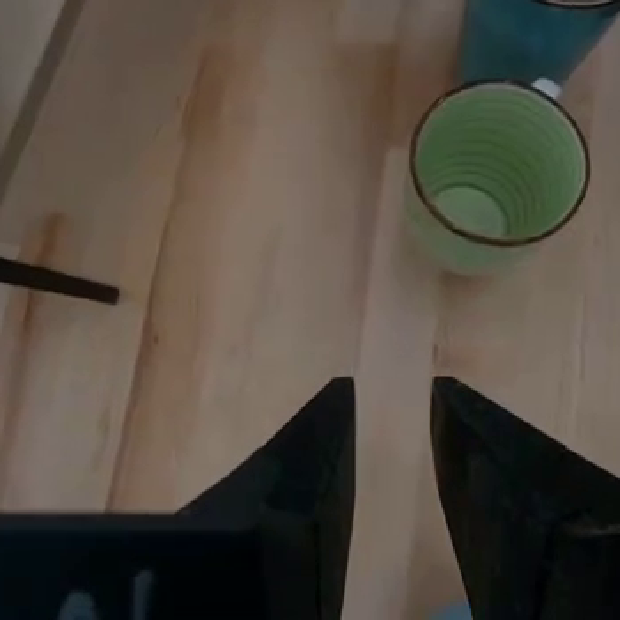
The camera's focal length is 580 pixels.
how far is the hand from the green ribbed mug seen at <498, 169> at the finger tips
Answer in inches.
Around 10.5 in
